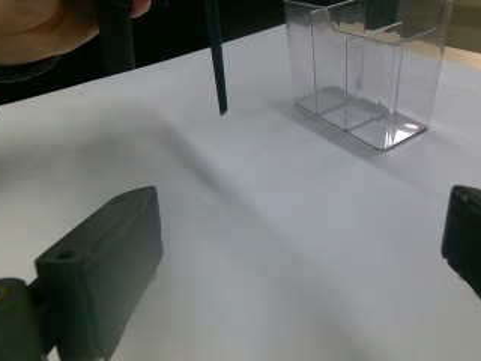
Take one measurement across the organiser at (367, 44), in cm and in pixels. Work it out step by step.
Physical span ~ 12.8 cm
Edges: (292, 74), (438, 74)
Span in pixels = 438 - 292 = 146 px
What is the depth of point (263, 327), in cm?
15.9
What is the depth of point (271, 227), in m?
0.209
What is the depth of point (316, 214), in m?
0.213
